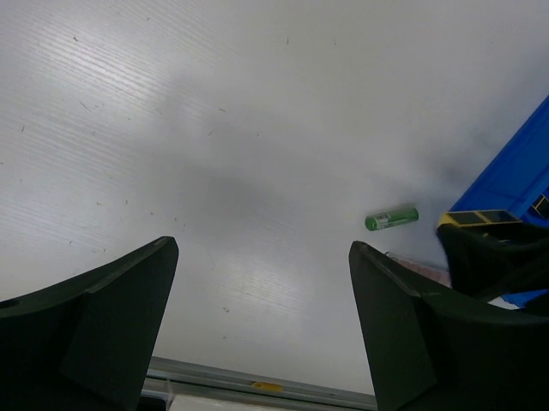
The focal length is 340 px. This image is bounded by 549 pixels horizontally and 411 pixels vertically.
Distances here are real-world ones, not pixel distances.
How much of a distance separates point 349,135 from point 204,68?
0.17 m

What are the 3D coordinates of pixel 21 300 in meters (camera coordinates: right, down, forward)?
(-0.056, 0.020, 0.073)

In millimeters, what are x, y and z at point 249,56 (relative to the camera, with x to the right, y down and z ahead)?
(-25, -152, 334)

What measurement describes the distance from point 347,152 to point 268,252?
0.493 feet

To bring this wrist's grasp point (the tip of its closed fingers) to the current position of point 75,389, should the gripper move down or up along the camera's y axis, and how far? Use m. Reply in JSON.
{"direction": "down", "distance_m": 0.023}

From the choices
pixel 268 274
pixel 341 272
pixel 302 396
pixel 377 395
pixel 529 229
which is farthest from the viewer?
pixel 302 396

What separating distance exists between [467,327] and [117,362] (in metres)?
0.09

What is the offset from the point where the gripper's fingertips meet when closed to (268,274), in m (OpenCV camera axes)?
(-0.001, 0.064, 0.263)

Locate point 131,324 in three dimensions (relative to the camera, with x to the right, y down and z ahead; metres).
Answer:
(-0.043, 0.035, 0.101)

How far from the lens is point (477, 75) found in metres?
0.41

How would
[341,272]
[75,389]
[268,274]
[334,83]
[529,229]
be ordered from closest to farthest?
[75,389], [529,229], [334,83], [268,274], [341,272]

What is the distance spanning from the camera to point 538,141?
426 mm

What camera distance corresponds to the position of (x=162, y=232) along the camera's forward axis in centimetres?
36.0

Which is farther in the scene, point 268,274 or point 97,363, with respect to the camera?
point 268,274

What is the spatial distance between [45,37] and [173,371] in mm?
380

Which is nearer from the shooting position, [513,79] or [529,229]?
[529,229]

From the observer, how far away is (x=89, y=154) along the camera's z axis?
12.54 inches

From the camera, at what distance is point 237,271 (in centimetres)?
39.9

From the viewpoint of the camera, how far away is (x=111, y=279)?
0.297 feet

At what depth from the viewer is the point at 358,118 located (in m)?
0.39

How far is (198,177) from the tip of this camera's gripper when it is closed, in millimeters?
223

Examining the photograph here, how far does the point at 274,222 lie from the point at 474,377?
332 millimetres

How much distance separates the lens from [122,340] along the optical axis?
0.09 meters

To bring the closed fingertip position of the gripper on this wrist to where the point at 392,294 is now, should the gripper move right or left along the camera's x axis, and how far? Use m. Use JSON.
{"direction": "right", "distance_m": 0.042}

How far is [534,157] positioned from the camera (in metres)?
0.42

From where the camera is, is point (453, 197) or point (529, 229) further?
point (453, 197)

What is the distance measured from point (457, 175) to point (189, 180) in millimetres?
350
